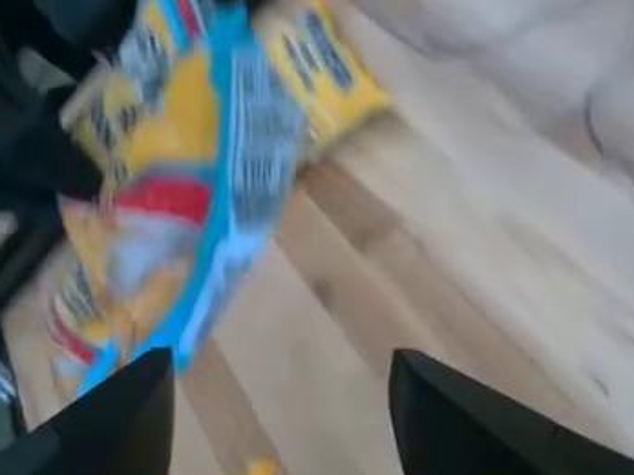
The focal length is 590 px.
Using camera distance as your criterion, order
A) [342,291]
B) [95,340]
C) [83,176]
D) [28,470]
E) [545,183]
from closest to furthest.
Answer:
[28,470]
[83,176]
[545,183]
[342,291]
[95,340]

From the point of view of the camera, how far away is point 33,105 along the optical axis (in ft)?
0.676

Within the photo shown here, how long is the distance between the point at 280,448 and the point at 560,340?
18.9 centimetres

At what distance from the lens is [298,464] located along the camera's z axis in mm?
385

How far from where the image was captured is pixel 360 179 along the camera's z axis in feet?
1.480

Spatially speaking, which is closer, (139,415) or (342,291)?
(139,415)

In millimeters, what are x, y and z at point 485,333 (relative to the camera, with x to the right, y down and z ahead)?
(97, 57, 360)

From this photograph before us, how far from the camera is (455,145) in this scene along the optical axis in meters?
0.421

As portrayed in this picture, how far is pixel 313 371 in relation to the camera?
16.05 inches

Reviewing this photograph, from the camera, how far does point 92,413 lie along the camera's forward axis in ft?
0.237

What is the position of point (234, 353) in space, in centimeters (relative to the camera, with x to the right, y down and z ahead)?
(-6.4, 9.0, 44.9)

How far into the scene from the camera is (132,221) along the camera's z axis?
20.2 centimetres

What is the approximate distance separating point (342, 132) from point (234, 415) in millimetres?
227

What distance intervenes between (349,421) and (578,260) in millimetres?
165

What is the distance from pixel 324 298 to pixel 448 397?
343mm

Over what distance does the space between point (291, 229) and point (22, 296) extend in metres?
0.353

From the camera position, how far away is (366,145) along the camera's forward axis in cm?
46.1

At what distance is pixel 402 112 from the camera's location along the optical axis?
1.495 ft

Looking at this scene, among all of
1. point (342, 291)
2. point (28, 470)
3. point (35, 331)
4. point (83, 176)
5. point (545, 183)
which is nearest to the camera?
point (28, 470)

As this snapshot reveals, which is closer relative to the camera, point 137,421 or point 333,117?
point 137,421

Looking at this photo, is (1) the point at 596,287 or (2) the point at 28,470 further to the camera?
(1) the point at 596,287

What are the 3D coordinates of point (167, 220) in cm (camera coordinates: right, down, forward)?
(-5.0, -0.6, 19.3)

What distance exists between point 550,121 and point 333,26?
0.191 m
